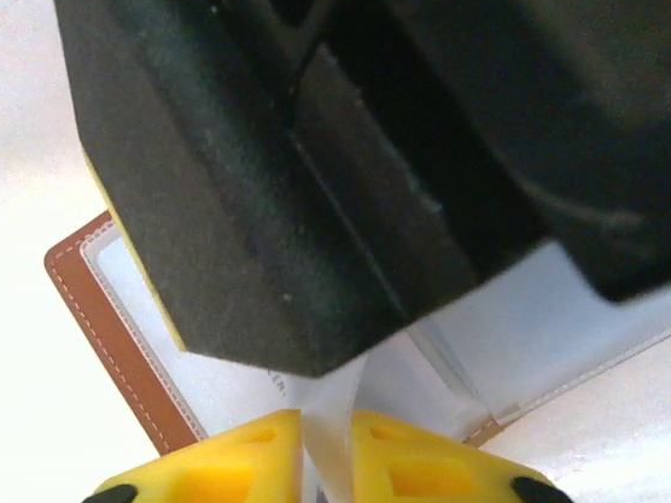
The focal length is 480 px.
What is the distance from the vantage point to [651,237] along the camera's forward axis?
0.024m

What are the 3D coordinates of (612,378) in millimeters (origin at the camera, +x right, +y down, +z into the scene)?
(67, 31, 117)

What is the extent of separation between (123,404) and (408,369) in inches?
3.09

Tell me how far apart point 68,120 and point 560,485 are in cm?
16.6

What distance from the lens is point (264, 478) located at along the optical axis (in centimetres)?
6.4

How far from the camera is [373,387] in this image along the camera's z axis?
0.117 meters

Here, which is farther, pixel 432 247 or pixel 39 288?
pixel 39 288

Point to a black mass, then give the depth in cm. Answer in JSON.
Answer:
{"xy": [328, 146], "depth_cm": 3.8}

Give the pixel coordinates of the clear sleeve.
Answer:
(328,402)

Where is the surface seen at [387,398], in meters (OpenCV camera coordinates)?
(0.013, 0.036, 0.117)

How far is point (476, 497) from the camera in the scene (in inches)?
2.33

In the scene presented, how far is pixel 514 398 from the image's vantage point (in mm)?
115

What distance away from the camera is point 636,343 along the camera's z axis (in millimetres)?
114

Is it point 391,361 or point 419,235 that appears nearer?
point 419,235

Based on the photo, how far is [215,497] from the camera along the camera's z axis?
0.070 meters

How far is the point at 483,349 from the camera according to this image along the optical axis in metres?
0.115

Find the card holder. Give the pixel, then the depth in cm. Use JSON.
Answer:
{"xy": [85, 288], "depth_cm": 13.1}

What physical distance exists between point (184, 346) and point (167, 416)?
0.234 feet

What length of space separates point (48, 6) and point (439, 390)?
0.158 meters

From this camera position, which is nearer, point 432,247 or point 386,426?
point 432,247
